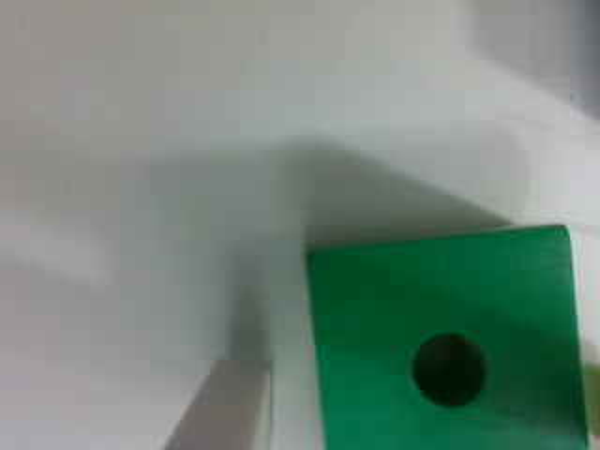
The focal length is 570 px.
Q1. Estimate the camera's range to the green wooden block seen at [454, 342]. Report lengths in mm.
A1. 152

